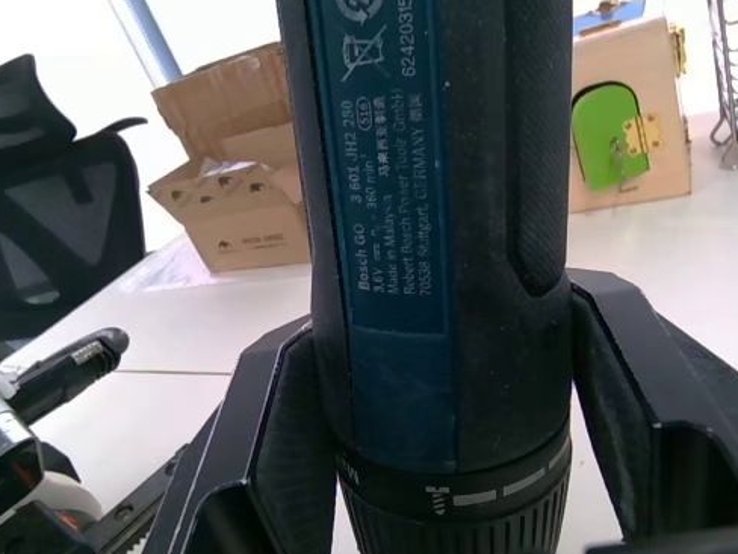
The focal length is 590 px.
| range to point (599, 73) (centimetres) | 38.6 |
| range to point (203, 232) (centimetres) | 56.5 |
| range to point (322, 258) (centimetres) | 7.4 |
